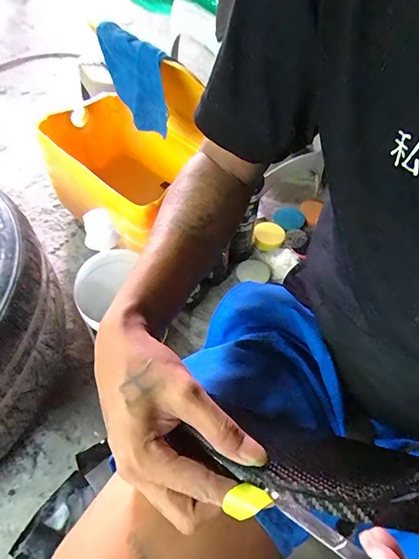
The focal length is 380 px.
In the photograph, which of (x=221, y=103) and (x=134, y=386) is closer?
(x=134, y=386)

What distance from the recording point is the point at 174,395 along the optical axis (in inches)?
9.64

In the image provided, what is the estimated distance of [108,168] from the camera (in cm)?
96.1

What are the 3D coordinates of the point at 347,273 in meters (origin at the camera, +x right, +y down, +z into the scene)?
(0.116, -0.005, 0.320)

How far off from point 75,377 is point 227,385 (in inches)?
17.98

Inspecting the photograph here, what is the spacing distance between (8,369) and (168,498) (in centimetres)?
41.1

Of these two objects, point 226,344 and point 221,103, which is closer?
point 221,103

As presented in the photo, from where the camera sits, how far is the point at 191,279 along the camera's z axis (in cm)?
35.3

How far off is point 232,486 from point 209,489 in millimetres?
14

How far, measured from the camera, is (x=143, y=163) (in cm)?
101.9

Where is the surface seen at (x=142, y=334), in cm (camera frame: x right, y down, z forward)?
(-4.8, 4.0, 27.6)

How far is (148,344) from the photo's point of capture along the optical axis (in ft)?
0.884

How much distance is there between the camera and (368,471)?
1.026 feet

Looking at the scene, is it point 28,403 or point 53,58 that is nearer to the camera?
point 28,403

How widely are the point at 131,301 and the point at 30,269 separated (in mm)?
389

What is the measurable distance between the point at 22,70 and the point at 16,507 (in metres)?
1.428

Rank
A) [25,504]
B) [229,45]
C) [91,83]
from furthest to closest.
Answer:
[91,83] > [25,504] > [229,45]

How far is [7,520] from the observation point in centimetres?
59.8

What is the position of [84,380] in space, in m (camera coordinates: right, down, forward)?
(-0.239, 0.193, 0.731)

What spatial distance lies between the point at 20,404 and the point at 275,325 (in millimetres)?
449

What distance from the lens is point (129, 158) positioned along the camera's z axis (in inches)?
38.95

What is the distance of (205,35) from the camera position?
0.851m

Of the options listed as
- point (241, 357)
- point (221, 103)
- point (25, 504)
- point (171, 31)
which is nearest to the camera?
point (221, 103)
